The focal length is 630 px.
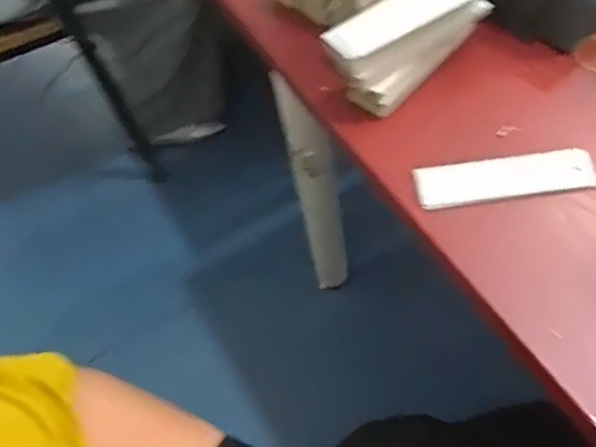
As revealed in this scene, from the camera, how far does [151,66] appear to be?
130.1cm

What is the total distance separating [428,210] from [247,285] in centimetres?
100.7

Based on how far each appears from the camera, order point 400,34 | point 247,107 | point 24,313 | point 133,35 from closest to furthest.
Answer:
point 400,34
point 133,35
point 24,313
point 247,107

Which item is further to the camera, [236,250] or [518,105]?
[236,250]

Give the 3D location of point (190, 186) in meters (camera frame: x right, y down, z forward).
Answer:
(-0.241, -0.084, 1.442)

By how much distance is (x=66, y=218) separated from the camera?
143.2 cm

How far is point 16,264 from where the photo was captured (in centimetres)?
140.4

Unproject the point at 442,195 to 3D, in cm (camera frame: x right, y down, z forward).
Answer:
(10.4, -2.0, 44.7)

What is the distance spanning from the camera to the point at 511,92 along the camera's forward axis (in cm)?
49.6

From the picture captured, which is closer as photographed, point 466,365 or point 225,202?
point 466,365

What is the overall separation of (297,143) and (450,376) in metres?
0.680

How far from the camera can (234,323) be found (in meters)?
1.413

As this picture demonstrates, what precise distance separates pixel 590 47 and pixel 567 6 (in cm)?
5.5

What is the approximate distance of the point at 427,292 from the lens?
135.9cm

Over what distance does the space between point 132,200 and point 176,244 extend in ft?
0.449

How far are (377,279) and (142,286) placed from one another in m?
0.515

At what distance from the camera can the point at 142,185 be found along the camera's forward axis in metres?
1.432

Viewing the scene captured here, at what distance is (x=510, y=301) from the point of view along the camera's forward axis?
0.420 m

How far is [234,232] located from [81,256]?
331 mm

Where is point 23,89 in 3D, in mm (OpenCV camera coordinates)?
(-730, -359, 1743)

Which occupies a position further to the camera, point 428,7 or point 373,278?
point 373,278

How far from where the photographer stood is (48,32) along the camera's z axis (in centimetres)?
111.3

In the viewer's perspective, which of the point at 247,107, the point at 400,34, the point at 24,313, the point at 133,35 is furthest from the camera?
the point at 247,107
